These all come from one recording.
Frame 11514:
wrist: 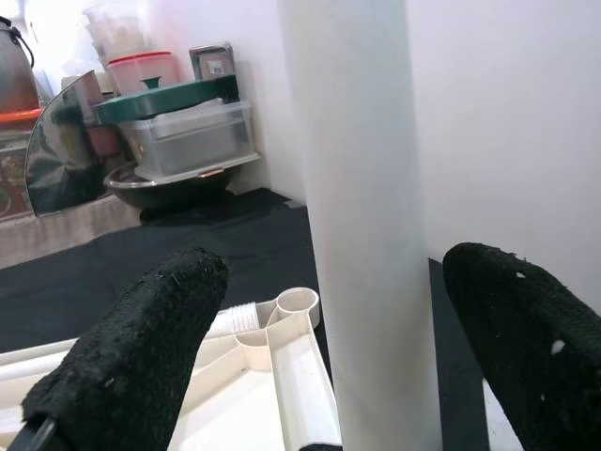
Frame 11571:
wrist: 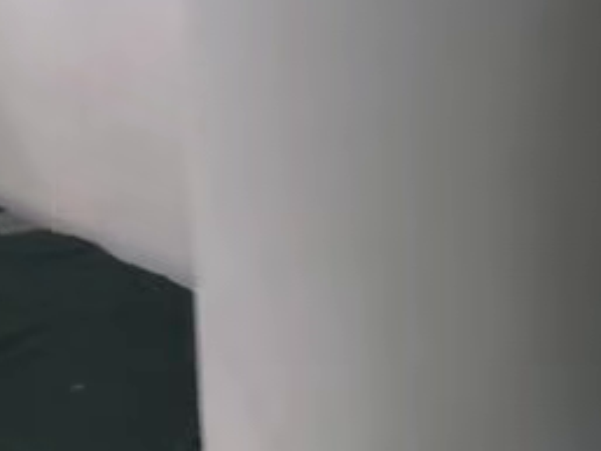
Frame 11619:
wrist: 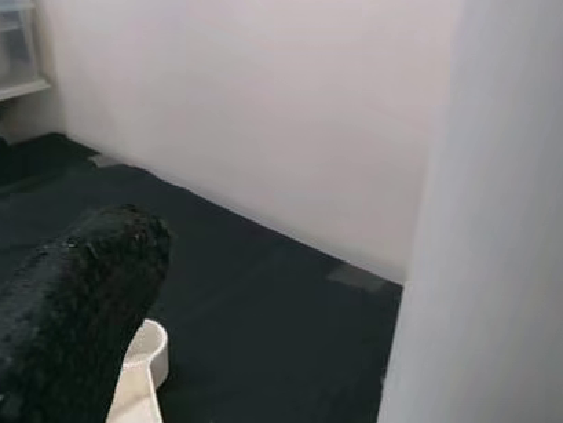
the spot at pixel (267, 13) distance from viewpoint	58.2 cm.
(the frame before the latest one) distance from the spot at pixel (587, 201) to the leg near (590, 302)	0.5 cm.
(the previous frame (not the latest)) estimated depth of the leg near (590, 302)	4.7 cm.
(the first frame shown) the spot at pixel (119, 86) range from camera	108.7 cm.
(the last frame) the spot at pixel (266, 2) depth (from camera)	57.8 cm.
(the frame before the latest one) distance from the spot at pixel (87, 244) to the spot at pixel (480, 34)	79.6 cm.
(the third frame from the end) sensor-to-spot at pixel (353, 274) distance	9.4 cm.
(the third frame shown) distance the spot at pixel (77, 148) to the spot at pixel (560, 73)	91.8 cm.
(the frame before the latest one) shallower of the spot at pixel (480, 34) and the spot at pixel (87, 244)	The spot at pixel (480, 34).
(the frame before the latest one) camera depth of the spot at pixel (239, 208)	5.4 cm.
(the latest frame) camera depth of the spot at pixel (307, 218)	65.8 cm.
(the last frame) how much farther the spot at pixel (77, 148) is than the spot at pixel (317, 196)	28.0 cm.
